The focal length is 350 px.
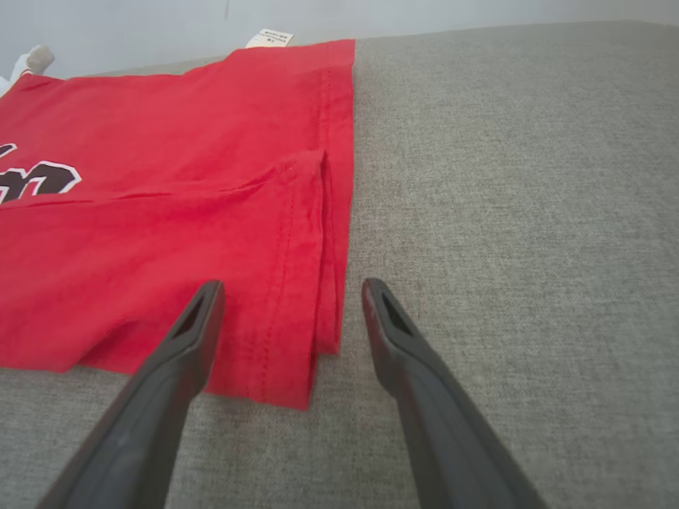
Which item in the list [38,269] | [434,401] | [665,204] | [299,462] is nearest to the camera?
[434,401]

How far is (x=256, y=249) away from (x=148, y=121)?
124 mm

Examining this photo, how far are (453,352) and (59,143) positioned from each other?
0.233 m

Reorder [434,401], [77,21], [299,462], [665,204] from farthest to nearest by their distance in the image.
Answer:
[77,21]
[665,204]
[299,462]
[434,401]

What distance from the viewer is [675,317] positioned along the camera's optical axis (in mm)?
119

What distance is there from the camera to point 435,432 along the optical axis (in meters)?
0.066

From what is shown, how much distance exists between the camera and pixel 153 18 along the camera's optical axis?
0.390 m

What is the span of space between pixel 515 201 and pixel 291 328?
0.106m

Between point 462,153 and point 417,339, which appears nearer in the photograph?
point 417,339

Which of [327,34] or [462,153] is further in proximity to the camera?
[327,34]

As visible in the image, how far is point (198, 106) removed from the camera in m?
0.194

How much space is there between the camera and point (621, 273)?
129 millimetres

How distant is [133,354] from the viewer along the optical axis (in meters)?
0.112

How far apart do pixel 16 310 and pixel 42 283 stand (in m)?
0.013

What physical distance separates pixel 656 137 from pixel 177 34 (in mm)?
475

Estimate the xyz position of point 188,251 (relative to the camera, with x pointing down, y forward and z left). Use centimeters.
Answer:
(-0.1, 13.0, 5.9)

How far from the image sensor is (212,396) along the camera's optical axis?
0.352ft

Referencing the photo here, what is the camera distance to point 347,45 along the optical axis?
0.223 meters

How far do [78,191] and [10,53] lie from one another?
1.579ft

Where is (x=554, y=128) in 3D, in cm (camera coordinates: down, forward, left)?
(-6.3, 17.9, -10.6)

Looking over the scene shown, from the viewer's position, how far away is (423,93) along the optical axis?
200 millimetres

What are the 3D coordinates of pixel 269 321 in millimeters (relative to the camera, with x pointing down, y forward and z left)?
(22, 112, 23)
